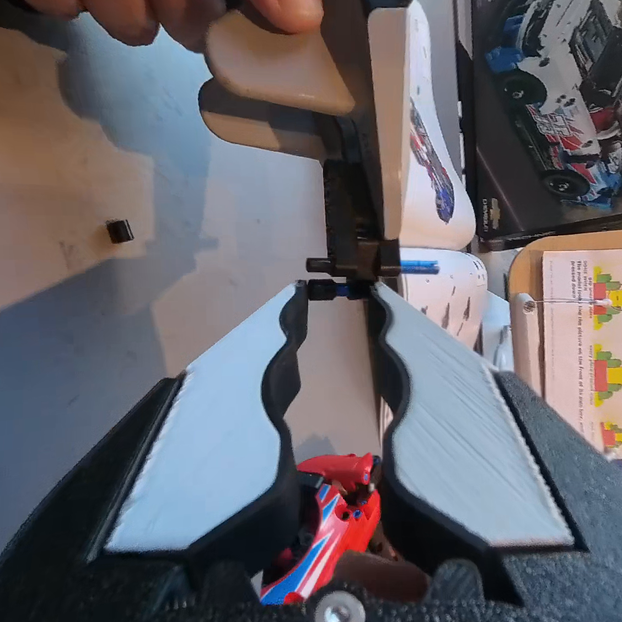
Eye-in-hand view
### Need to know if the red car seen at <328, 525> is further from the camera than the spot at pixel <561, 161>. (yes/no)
no

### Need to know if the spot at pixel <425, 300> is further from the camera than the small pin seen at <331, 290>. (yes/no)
yes

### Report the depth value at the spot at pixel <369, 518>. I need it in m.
Its depth is about 0.232 m.

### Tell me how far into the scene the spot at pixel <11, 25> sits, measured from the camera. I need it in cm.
Depth: 17.0 cm.

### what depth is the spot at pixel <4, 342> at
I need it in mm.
I'd estimate 156 mm.

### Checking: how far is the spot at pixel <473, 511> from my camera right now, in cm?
Close to 6.5 cm.

